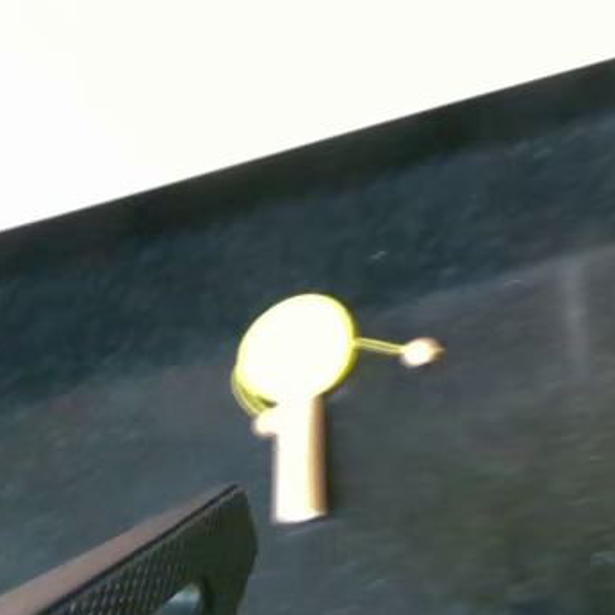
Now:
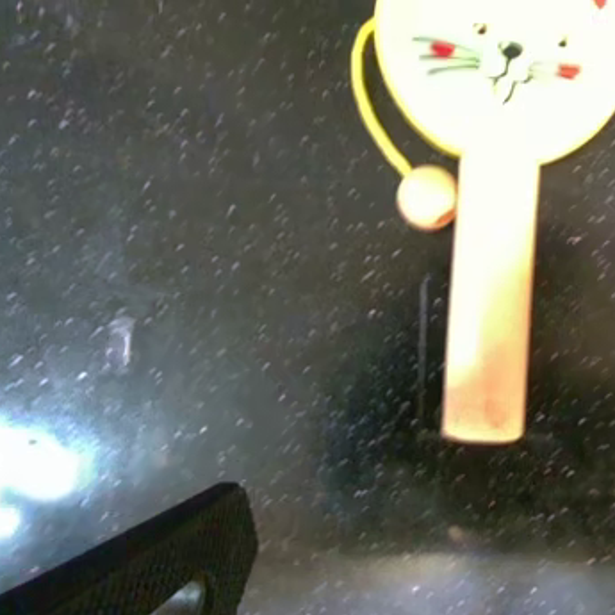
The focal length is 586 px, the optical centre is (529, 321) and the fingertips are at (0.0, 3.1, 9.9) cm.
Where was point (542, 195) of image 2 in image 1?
[325, 407]
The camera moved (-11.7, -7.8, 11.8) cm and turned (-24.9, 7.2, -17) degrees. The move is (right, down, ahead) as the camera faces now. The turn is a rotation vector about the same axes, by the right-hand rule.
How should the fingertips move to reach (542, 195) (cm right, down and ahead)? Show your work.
Match in image 1: (325, 407)
Lens distortion: small
Corrected for the turn = (325, 407) rotated by (24.9, -7.2, 17) degrees = (246, 63)
Parallax in x = 246 - 542 = -296 px
Pixels from centre = 246 - 529 = -283 px
Depth = (focal length * move right - pixels from centre * move ahead) / parallax = (586 * (-11.7) - (-283) * 11.8) / (-296) = (-6856.2 - (-3339.4)) / (-296) = -3516.8 / (-296) = 11.9 cm
Right of the camera = (x - centre x) * depth / focal length = (542 - 529) * 11.9 / 586 = 0.3 cm
Down from the camera = (y - centre y) * depth / focal length = (195 - 321) * 11.9 / 586 = -2.6 cm
From the fingertips = (right, down, depth) - fingertips = (0.3, -2.6, 11.9) - (0.0, 3.1, 9.9) = (0.3, -5.7, 2.0) cm
Between the fingers? no
